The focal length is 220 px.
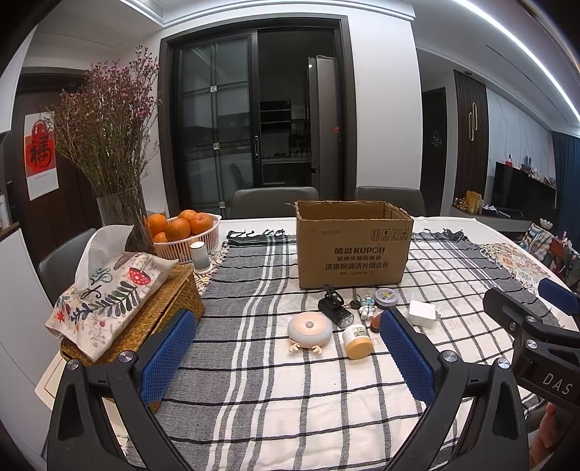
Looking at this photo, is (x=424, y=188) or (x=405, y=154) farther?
(x=424, y=188)

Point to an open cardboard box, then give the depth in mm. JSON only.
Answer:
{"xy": [353, 246], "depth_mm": 408}

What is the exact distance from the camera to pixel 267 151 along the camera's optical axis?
11.821ft

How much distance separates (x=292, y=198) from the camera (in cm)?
90.1

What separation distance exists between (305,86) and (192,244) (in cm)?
356.7

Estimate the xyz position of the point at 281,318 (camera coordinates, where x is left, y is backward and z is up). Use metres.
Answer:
(0.011, -0.385, -0.128)

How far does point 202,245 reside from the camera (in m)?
0.514

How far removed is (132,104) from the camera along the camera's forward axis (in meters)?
0.328

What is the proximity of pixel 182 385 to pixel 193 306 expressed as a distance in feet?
0.472

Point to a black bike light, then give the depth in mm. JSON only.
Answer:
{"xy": [335, 308], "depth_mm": 367}

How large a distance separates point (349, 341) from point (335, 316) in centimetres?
7.2

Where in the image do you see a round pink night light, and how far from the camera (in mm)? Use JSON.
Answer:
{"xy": [310, 328], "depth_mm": 320}

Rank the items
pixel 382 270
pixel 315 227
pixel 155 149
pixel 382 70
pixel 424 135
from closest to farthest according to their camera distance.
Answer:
pixel 315 227 < pixel 382 270 < pixel 382 70 < pixel 155 149 < pixel 424 135

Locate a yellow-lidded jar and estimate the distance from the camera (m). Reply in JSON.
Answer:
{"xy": [357, 342], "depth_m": 0.280}

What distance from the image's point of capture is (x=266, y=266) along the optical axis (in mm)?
548

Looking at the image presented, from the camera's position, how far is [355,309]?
0.395m

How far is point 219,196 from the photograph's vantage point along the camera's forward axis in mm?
1799

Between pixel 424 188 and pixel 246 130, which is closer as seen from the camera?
pixel 246 130

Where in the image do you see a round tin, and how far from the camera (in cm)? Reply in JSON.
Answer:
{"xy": [386, 297], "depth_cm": 38.9}

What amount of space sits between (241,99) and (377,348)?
1806mm

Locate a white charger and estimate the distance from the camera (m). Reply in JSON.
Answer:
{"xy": [422, 313], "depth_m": 0.332}

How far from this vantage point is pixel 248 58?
50.49 inches

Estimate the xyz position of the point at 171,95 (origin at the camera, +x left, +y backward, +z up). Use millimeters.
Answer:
(976, -1366, 1268)
